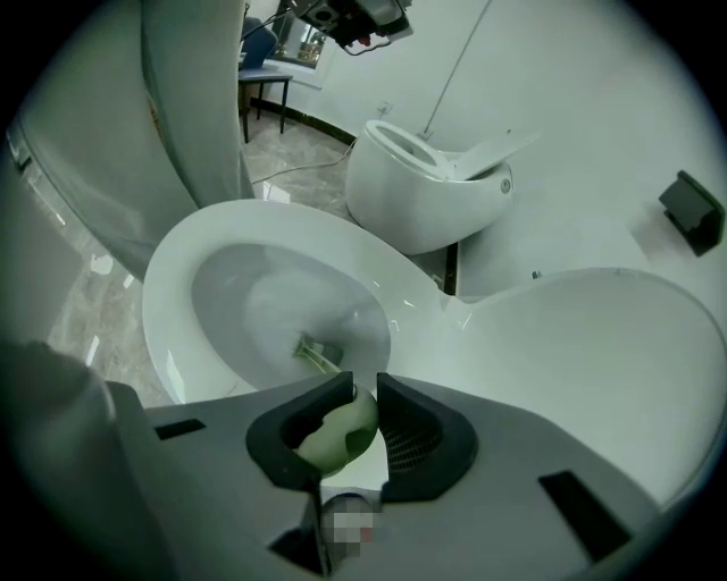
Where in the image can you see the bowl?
(315, 355)

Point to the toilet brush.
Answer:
(335, 432)

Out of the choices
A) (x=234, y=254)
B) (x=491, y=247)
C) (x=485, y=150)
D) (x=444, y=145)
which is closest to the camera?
(x=234, y=254)

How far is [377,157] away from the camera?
0.519 meters

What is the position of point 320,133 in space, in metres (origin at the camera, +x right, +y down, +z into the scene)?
(-0.350, -1.250, 1.063)

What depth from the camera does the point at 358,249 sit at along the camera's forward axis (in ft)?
0.878

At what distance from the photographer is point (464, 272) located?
2.844 ft

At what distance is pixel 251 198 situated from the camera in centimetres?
39.7

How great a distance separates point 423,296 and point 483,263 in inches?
27.65

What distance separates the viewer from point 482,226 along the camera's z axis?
0.602 meters

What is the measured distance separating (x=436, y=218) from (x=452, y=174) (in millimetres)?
191

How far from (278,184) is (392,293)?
877 millimetres

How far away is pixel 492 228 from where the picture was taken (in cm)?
77.4

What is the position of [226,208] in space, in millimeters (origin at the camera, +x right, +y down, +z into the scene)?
(-202, -120, 197)

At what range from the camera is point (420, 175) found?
50.1 centimetres

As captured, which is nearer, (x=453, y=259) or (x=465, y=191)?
(x=465, y=191)

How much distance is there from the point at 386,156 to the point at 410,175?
0.106m

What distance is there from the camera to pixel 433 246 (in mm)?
760
